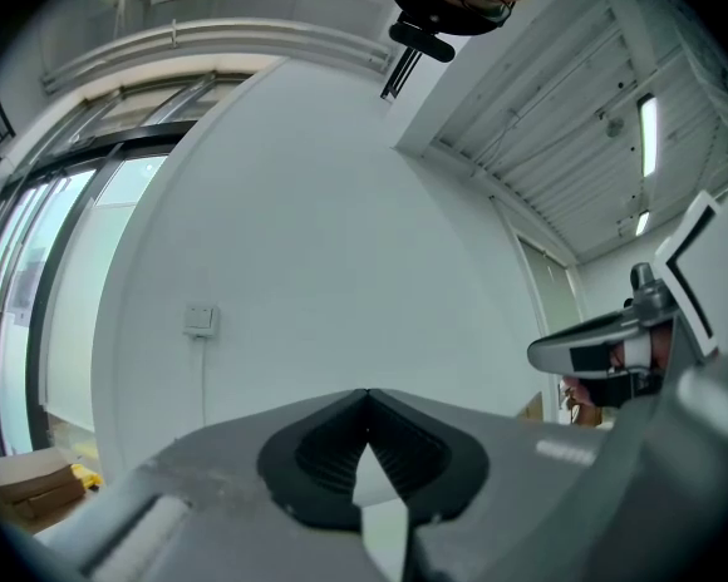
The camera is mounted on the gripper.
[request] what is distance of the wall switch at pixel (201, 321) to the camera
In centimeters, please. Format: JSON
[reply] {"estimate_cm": 38.8}
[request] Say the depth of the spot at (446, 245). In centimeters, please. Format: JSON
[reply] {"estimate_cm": 89.5}
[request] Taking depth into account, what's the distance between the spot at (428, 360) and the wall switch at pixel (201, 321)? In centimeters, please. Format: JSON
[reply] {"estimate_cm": 70.5}
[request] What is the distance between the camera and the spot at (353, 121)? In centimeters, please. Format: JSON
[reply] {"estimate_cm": 103.7}
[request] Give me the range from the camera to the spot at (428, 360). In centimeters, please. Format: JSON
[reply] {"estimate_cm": 63.1}
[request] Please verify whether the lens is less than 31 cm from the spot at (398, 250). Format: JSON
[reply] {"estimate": false}
